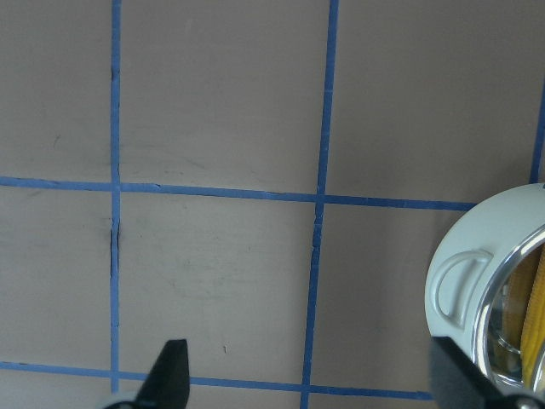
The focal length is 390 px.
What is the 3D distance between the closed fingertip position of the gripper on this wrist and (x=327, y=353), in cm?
35.1

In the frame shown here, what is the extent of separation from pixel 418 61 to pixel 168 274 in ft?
1.246

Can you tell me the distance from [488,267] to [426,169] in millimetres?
143

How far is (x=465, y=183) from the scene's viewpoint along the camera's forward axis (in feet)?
1.480

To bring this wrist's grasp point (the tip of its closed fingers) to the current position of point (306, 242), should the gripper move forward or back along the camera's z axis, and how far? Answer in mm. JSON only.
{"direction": "forward", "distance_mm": 307}

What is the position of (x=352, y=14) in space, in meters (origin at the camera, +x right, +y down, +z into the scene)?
(0.083, -0.208, 0.431)

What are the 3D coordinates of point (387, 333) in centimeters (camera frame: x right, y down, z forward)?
(13.6, 15.8, 47.9)

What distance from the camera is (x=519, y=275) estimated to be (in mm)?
411

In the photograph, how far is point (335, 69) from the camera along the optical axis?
43.9cm

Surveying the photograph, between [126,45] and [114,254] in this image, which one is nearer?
[126,45]

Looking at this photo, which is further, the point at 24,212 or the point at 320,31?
the point at 24,212

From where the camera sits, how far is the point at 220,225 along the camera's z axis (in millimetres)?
468

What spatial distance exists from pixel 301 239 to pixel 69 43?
34.7 cm

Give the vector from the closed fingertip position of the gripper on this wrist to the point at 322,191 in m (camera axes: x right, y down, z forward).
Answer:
(0.042, -0.073, 0.298)

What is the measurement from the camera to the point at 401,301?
472mm

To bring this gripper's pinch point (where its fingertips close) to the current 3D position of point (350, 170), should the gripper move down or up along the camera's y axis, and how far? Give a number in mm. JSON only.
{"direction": "up", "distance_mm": 96}

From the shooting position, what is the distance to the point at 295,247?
1.537 feet

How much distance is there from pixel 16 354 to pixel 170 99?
38.0 cm

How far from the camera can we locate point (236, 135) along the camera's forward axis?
453mm

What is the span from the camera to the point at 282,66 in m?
0.441

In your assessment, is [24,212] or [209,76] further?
[24,212]

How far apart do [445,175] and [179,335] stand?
0.372 meters

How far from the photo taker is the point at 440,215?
45.7cm

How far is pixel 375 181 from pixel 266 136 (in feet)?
0.449

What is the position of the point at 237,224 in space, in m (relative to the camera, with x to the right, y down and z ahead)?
(-0.046, 0.025, 0.467)
